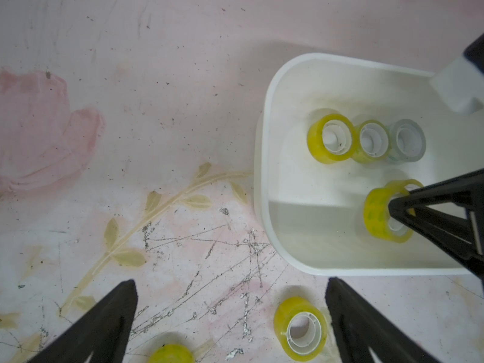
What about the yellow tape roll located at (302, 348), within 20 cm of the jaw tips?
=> Yes
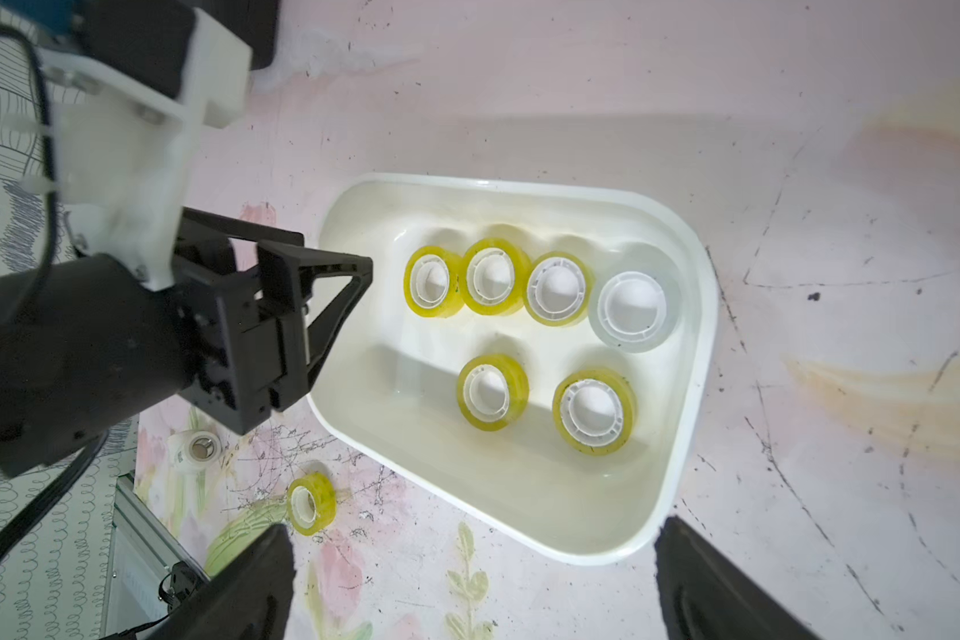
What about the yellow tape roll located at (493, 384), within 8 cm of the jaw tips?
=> No
